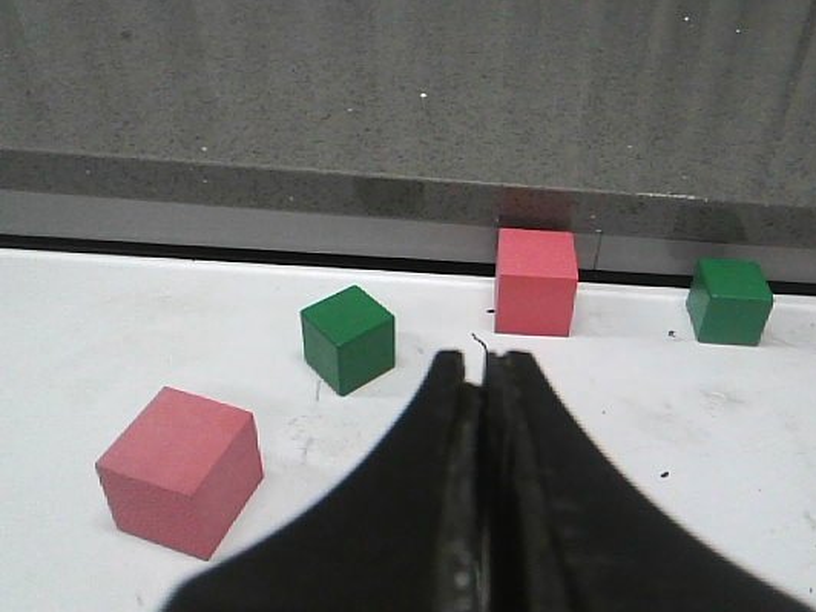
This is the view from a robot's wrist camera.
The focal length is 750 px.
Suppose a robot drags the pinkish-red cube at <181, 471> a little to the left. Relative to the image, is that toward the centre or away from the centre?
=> away from the centre
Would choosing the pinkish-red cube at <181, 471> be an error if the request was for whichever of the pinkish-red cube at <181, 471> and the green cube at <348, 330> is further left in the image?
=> no
